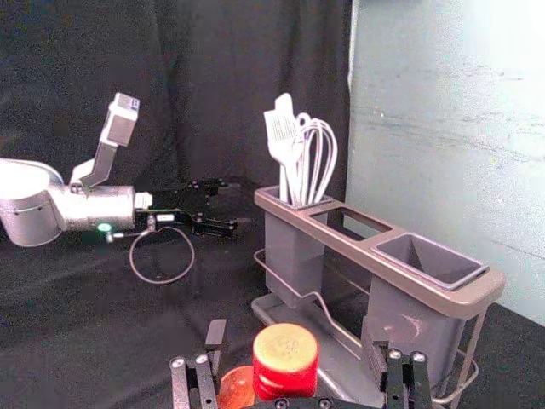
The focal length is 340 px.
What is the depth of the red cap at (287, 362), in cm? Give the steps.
Actual size ≈ 2.9 cm
Edges: (252, 362), (318, 362)
Size in the image = 318 − 252 = 66 px
Distance = focal length × actual size / size in the image = 340 × 2.9 / 66 = 14.9 cm
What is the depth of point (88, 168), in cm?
38.4
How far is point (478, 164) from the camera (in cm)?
70.3
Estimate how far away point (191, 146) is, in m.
0.88
